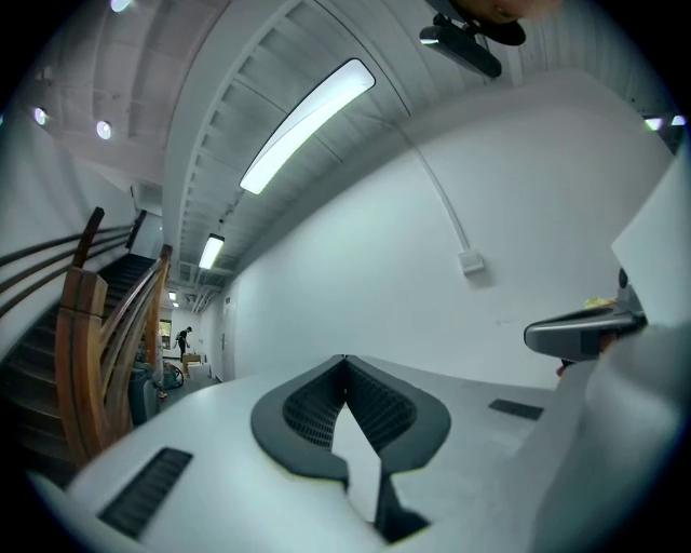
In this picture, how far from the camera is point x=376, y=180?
1.057 meters
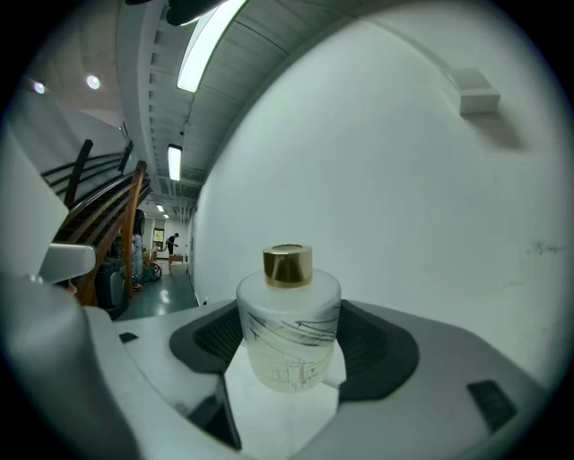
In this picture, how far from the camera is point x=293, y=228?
0.371 meters
